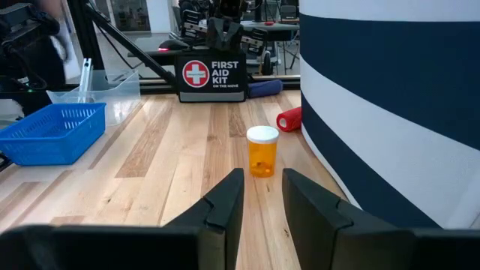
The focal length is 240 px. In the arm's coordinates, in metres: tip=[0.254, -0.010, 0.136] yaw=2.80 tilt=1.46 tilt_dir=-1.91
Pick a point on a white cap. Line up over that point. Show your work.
White cap: pixel (262, 134)
Spot straight below the gripper: below the image
Offset right in the image ≈ 0.022 m
Offset up in the image ≈ 0.216 m
Image right, in the arm's axes = (cos(yaw), sin(yaw)) = (cos(2.80), sin(2.80)) = (-0.942, 0.335)
Image up, in the arm's axes = (-sin(yaw), cos(yaw)) = (-0.335, -0.942)
Move = offset right * image right + offset up * image up = 0.022 * (-0.942, 0.335) + 0.216 * (-0.335, -0.942) = (-0.093, -0.196) m
New position = tip + move = (0.254, -0.010) + (-0.093, -0.196) = (0.161, -0.206) m
Distance to move = sqrt((-0.093)^2 + (-0.196)^2) = 0.217 m
Lined up already (within 0.02 m)? 0.217 >= 0.02, so no
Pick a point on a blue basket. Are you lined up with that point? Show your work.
Blue basket: pixel (49, 139)
Spot straight below the gripper: below the image
Offset right in the image ≈ -0.293 m
Offset up in the image ≈ 0.225 m
Image right, in the arm's axes = (cos(yaw), sin(yaw)) = (cos(2.80), sin(2.80)) = (-0.942, 0.335)
Image up, in the arm's axes = (-sin(yaw), cos(yaw)) = (-0.335, -0.942)
Move = offset right * image right + offset up * image up = -0.293 * (-0.942, 0.335) + 0.225 * (-0.335, -0.942) = (0.201, -0.310) m
New position = tip + move = (0.254, -0.010) + (0.201, -0.310) = (0.455, -0.320) m
Distance to move = sqrt(0.201^2 + (-0.310)^2) = 0.369 m
Lined up (within 0.02 m)? 0.369 >= 0.02, so no
